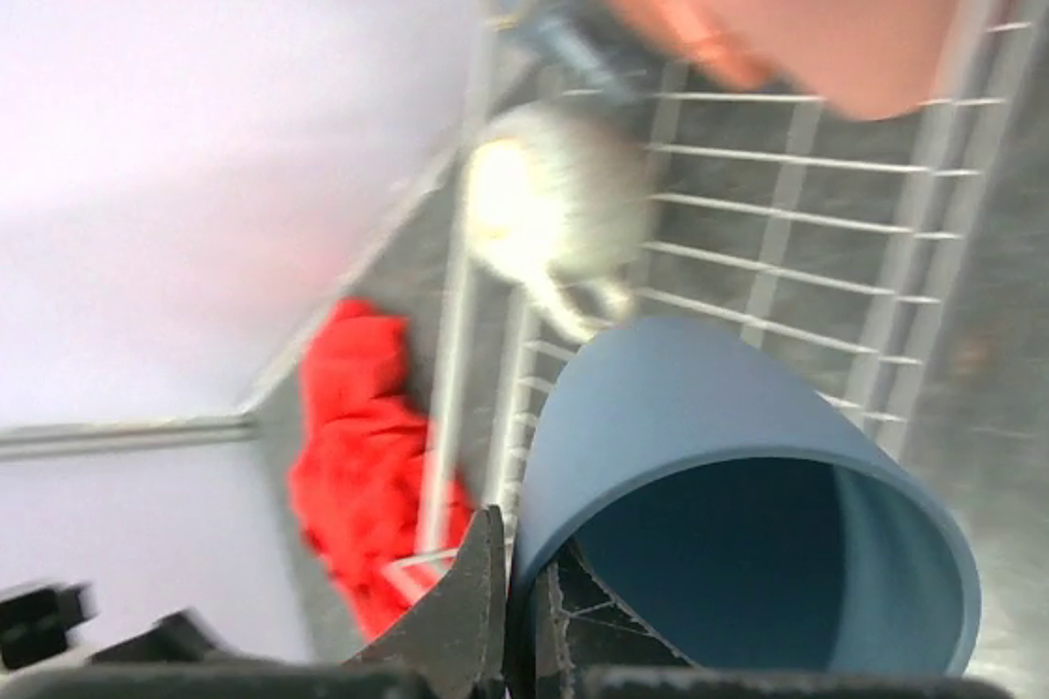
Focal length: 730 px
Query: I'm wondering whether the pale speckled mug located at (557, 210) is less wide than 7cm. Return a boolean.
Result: False
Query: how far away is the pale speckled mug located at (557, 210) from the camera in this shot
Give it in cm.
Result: The pale speckled mug located at (557, 210) sits about 36.1cm away.
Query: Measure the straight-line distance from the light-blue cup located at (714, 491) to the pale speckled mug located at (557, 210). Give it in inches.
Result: Best guess: 8.8in.
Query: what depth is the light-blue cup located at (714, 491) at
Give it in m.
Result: Somewhere near 0.183m.
